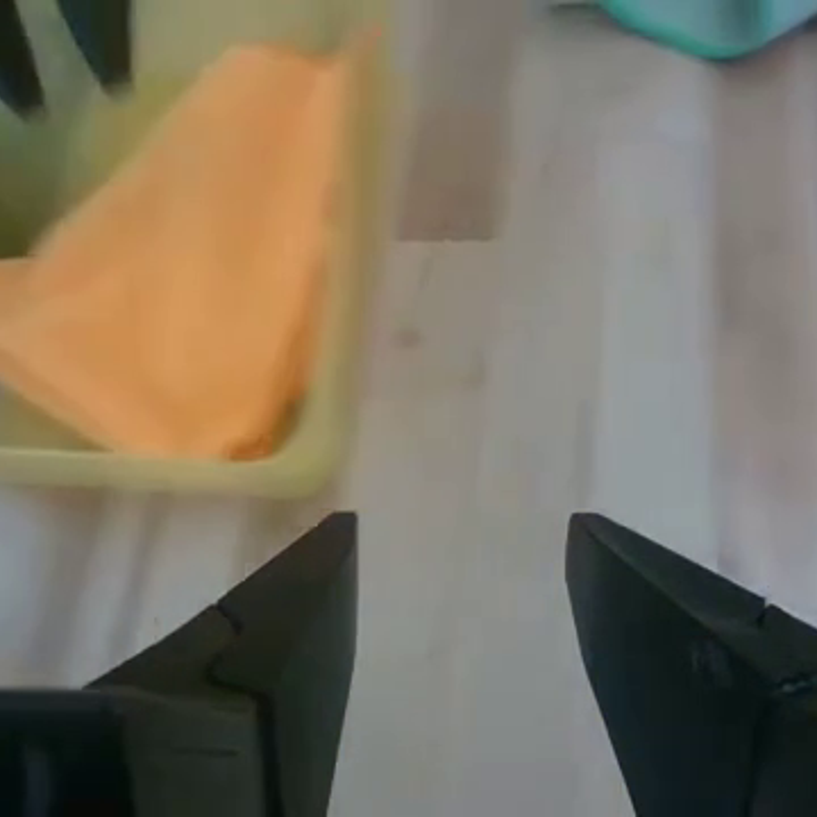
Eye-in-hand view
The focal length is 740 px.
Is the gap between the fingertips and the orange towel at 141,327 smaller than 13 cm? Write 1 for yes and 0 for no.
0
